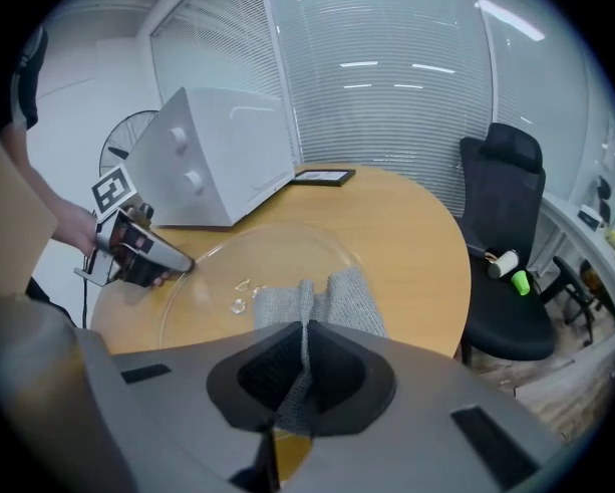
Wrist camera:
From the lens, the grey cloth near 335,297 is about 114 millimetres away.
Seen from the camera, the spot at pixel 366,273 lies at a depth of 160 millimetres.
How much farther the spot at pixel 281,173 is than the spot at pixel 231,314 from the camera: 243 millimetres.
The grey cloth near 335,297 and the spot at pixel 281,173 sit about 370 millimetres from each other.
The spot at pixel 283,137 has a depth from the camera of 365 millimetres.
